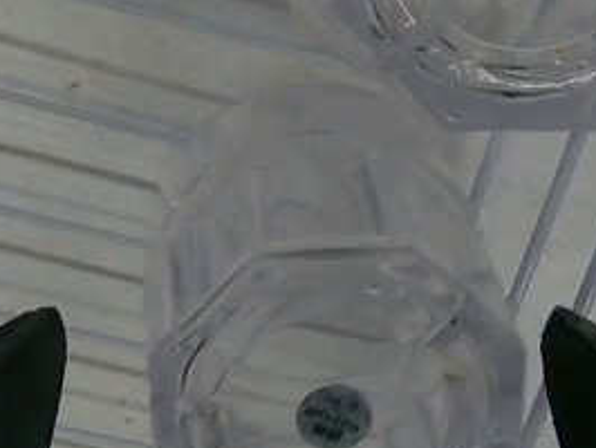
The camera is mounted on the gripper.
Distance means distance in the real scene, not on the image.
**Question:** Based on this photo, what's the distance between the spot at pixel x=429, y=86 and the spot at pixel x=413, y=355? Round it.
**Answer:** about 5 centimetres

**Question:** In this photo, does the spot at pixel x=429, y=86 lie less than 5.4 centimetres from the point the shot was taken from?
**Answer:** no

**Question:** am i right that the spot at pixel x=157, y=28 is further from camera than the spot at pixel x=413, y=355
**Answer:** yes

